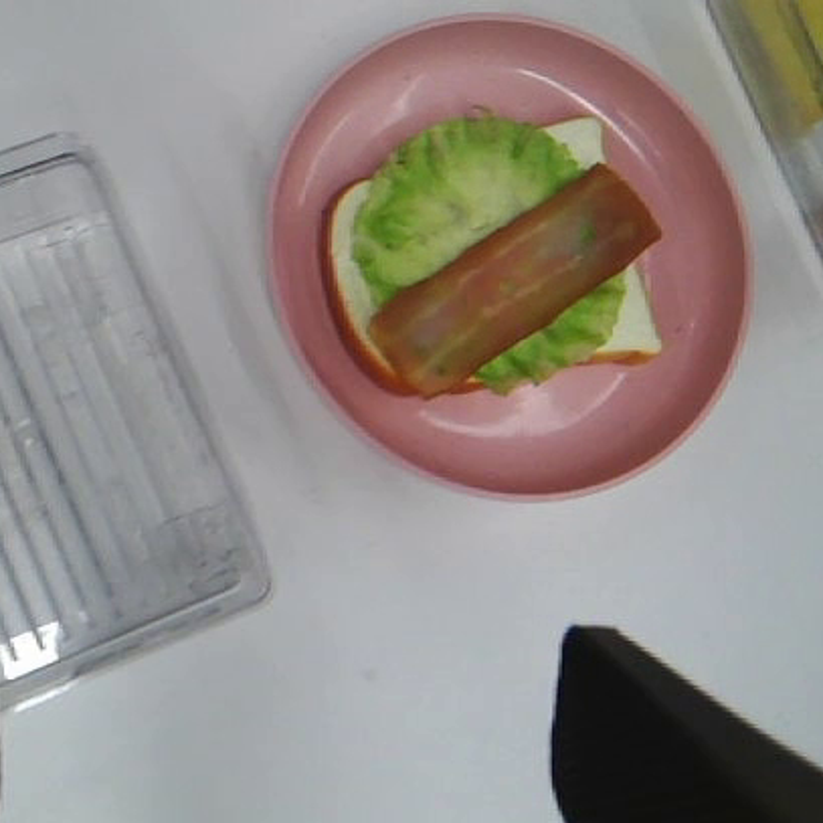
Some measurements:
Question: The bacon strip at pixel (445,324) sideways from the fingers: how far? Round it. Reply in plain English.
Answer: The left-right offset of the bacon strip at pixel (445,324) with respect to the end effector is 8 centimeters to the right.

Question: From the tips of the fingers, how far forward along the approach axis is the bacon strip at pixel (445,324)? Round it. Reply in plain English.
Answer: In the pointing direction, the distance still to close between the jaws and the bacon strip at pixel (445,324) is 29 centimeters.

